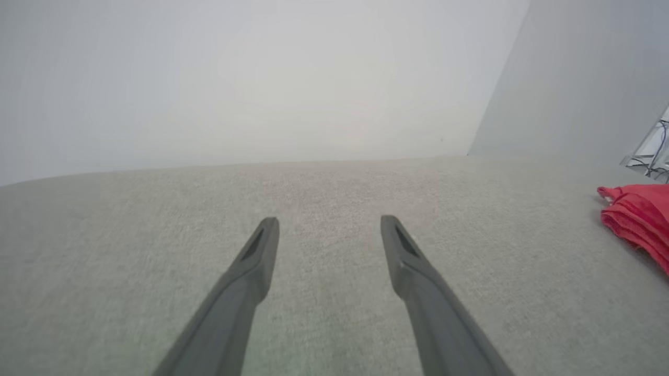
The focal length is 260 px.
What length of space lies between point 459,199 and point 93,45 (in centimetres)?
53.6

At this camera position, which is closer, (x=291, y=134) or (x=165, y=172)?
(x=165, y=172)

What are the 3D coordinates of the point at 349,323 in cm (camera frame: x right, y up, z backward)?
(0.9, -7.2, -14.9)

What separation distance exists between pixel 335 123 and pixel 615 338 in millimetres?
480

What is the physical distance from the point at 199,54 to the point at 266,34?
11.1cm

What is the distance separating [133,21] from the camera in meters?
0.348

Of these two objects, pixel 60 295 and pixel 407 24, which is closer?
pixel 60 295

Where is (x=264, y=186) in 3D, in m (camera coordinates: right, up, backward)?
(-0.073, 0.014, -0.266)

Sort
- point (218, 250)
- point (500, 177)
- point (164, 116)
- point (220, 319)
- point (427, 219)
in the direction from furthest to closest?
point (164, 116) → point (500, 177) → point (427, 219) → point (218, 250) → point (220, 319)

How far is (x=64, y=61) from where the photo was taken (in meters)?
0.345

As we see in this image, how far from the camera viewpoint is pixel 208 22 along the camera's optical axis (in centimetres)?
37.6

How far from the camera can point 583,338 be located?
15.4 centimetres

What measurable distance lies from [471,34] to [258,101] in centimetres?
44.9

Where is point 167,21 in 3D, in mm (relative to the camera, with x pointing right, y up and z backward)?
(-245, 263, -360)

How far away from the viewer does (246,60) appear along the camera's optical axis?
0.419 metres

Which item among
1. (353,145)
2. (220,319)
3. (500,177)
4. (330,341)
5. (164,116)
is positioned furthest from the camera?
(353,145)

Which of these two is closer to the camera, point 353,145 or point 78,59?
point 78,59

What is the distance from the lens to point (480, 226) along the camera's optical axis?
9.23 inches

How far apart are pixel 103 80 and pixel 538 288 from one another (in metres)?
0.591

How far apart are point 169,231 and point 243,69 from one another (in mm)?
333

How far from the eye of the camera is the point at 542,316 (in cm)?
16.4

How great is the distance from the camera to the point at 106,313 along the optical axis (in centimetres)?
14.1

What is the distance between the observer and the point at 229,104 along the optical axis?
1.459 feet
